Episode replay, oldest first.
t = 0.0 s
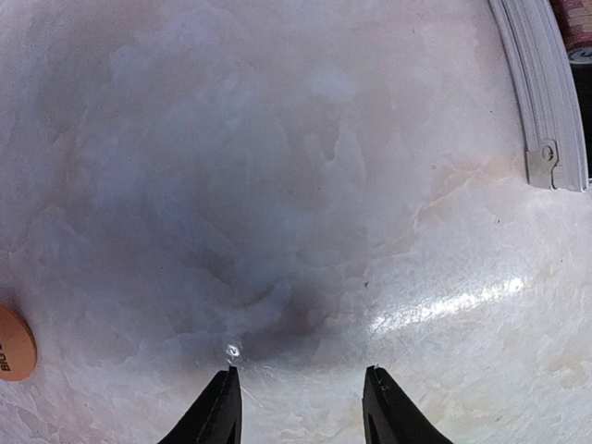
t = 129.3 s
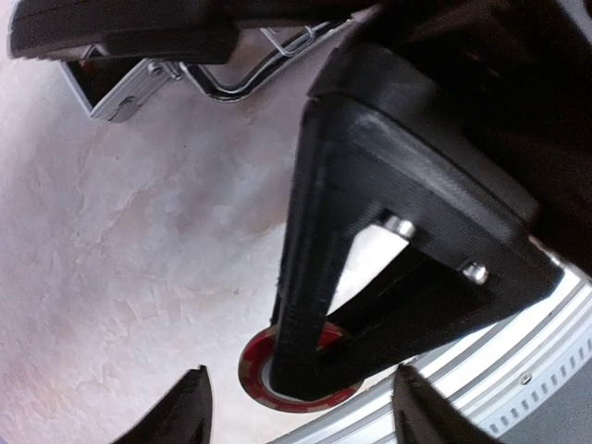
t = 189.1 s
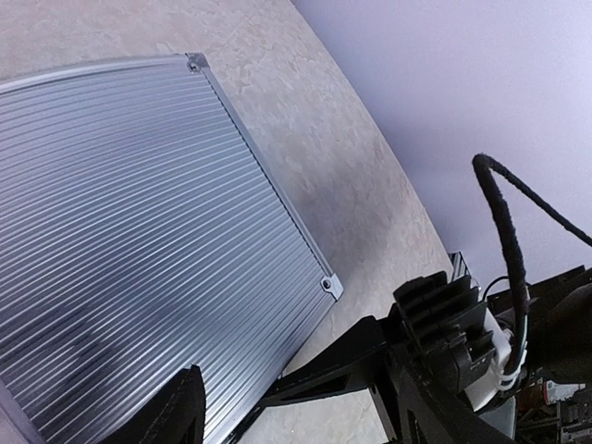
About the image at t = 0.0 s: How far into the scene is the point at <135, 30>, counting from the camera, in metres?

Somewhere near 0.105 m.

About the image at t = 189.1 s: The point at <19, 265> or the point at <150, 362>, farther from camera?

The point at <150, 362> is more distant.

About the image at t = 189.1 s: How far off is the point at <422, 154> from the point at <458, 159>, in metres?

I get 0.077 m.

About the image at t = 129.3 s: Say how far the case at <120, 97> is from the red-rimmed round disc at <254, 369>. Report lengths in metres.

About 0.141 m.

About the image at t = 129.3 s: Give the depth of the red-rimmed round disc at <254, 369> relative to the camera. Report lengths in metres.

About 0.085 m.

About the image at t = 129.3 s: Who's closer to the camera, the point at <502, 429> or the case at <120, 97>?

The case at <120, 97> is in front.

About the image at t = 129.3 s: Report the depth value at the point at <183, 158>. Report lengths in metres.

I'd say 0.171 m.

